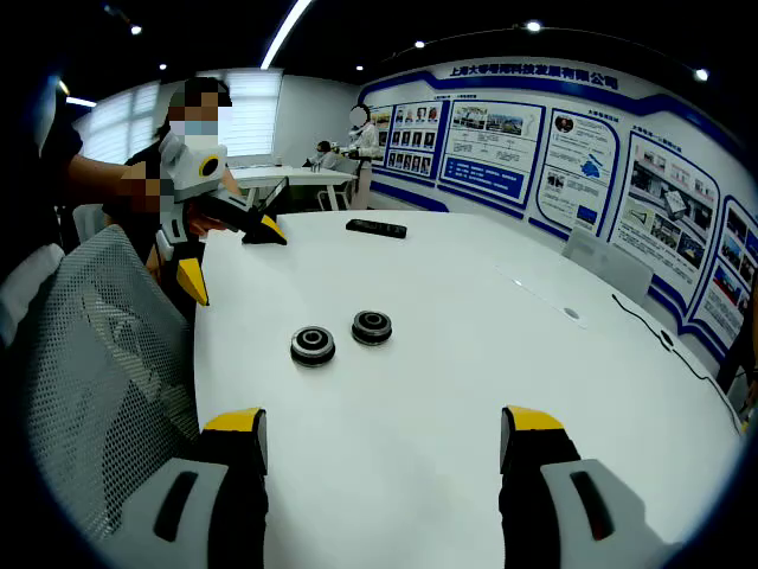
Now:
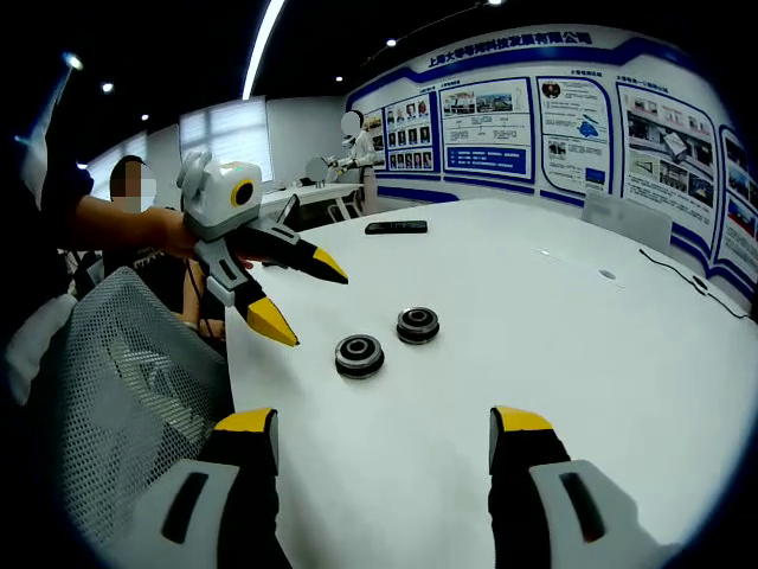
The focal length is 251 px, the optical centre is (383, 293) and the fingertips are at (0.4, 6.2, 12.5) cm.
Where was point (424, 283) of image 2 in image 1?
[390, 288]
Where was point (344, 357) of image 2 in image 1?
[298, 345]
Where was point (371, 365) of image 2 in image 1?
[322, 356]
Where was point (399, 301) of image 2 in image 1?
[361, 302]
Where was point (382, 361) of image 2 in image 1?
[332, 354]
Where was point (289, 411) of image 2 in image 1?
[244, 389]
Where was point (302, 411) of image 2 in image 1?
[255, 390]
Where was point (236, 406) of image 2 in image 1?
[196, 374]
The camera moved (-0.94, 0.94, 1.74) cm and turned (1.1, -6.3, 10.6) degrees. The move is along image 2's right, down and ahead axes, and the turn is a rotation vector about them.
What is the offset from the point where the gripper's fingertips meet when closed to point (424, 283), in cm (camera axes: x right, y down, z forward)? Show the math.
Match in image 1: (390, 288)
Lens distortion: small
With the camera's turn undone = (390, 288) rotated by (-1.1, 6.3, -10.6) degrees = (417, 289)
Disparity in x = 417 − 424 = -7 px, too small to triangulate
Depth ≈ 36.1 cm
Right of the camera = (x − centre x) × depth / focal length = (424 − 383) × 36.1 / 251 = 5.9 cm
Down from the camera = (y − centre y) × depth / focal length = (283 − 293) × 36.1 / 251 = -1.4 cm
Offset = (right, down, depth) − fingertips = (5.9, -1.4, 36.1) − (0.4, 6.2, 12.5) = (5.5, -7.6, 23.6) cm
Between the fingers? no
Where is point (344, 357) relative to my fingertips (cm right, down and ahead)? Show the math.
Match in image 1: (298, 345)
Lens distortion: small
With the camera's turn undone = (298, 345) rotated by (-1.1, 6.3, -10.6) degrees = (338, 360)
Disparity in x = 338 − 344 = -6 px, too small to triangulate
Depth ≈ 21.1 cm
Right of the camera ≈ -3.4 cm
Down from the camera ≈ 5.6 cm
Offset = (right, down, depth) − fingertips = (-3.4, 5.6, 21.1) − (0.4, 6.2, 12.5) = (-3.8, -0.6, 8.6) cm
Between the fingers? no
